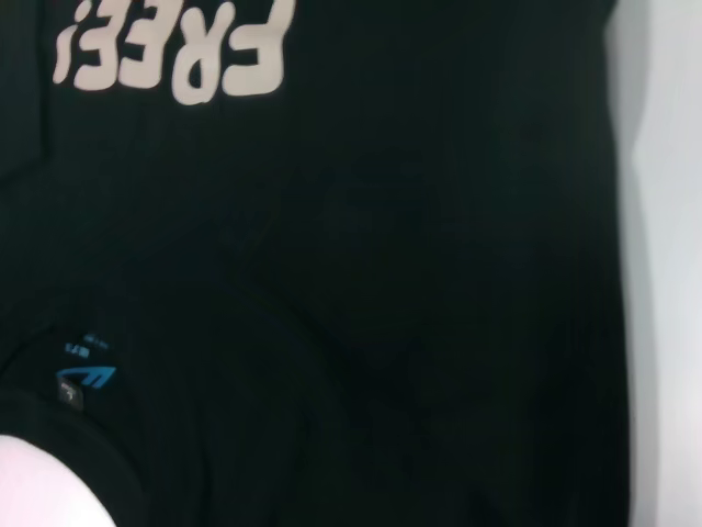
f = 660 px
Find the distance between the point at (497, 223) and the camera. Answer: 0.224 metres
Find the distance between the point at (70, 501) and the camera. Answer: 0.314 metres
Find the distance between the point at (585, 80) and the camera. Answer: 0.216 metres
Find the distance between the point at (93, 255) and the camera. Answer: 0.336 metres
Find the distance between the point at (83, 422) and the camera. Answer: 0.313 metres
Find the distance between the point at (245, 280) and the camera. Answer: 0.280 metres
